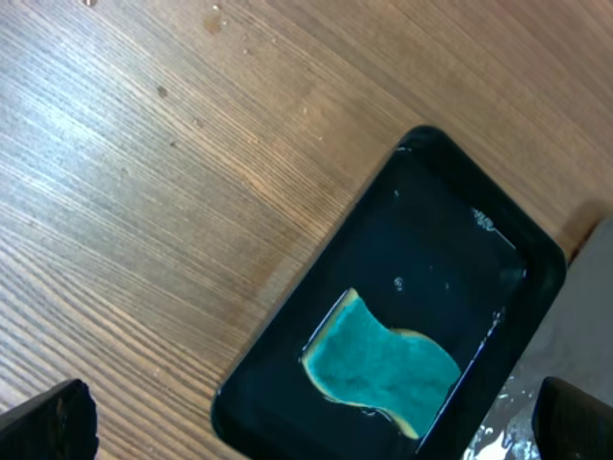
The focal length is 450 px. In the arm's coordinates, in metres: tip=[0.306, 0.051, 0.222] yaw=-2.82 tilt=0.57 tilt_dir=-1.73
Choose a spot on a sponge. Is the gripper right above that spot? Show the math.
Sponge: at (382, 369)
Where the gripper would land: (219, 305)
Offset right in the picture ≈ 0.114 m
Offset up in the picture ≈ -0.044 m
Picture right, in the arm's axes = (cos(yaw), sin(yaw)) = (cos(-2.82), sin(-2.82)) = (-0.949, -0.316)
Picture up, in the arm's axes = (-sin(yaw), cos(yaw)) = (0.316, -0.949)
Move = offset right × picture right + offset up × picture up = 0.114 × (-0.949, -0.316) + (-0.044) × (0.316, -0.949) = (-0.122, 0.006) m
Target = tip + move = (0.306, 0.051) + (-0.122, 0.006) = (0.184, 0.057) m
Distance to move = √((-0.122)² + 0.006²) = 0.122 m
Lined up (within 0.02 m)? 0.122 ≥ 0.02, so no
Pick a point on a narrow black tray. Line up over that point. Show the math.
Narrow black tray: at (452, 265)
Where the gripper would land: (219, 305)
Offset right in the picture ≈ 0.193 m
Offset up in the picture ≈ 0.032 m
Picture right, in the arm's axes = (cos(yaw), sin(yaw)) = (cos(-2.82), sin(-2.82)) = (-0.949, -0.316)
Picture up, in the arm's axes = (-sin(yaw), cos(yaw)) = (0.316, -0.949)
Move = offset right × picture right + offset up × picture up = 0.193 × (-0.949, -0.316) + 0.032 × (0.316, -0.949) = (-0.173, -0.091) m
Target = tip + move = (0.306, 0.051) + (-0.173, -0.091) = (0.133, -0.040) m
Distance to move = √((-0.173)² + (-0.091)²) = 0.195 m
Lined up to begin with (within 0.02 m)? 0.195 ≥ 0.02, so no
